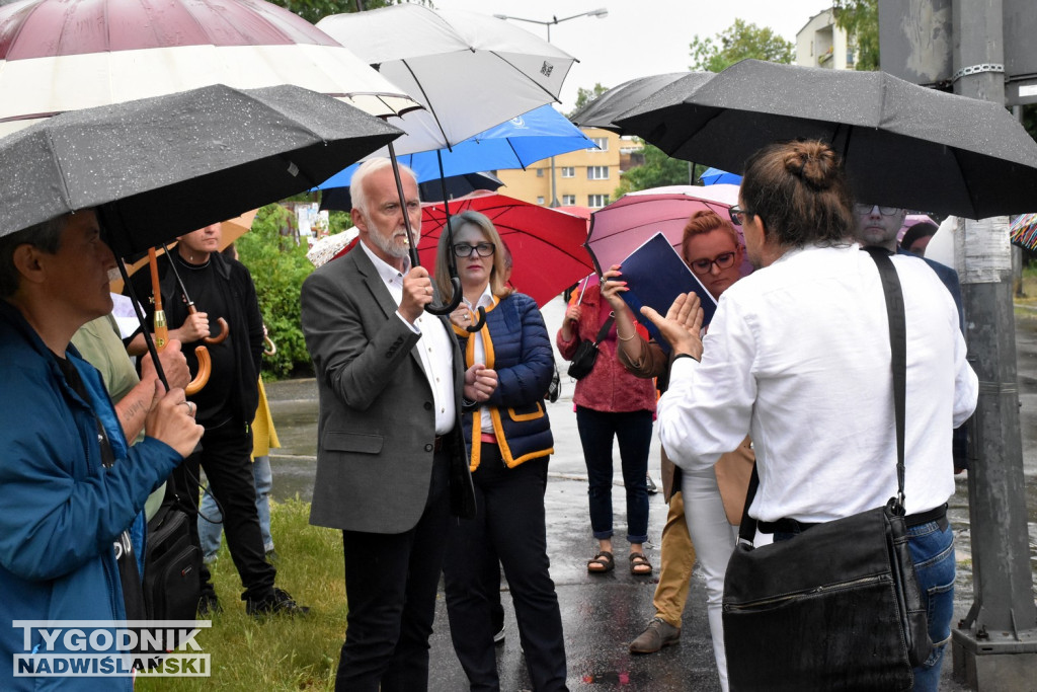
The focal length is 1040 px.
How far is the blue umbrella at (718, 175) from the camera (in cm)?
876.6
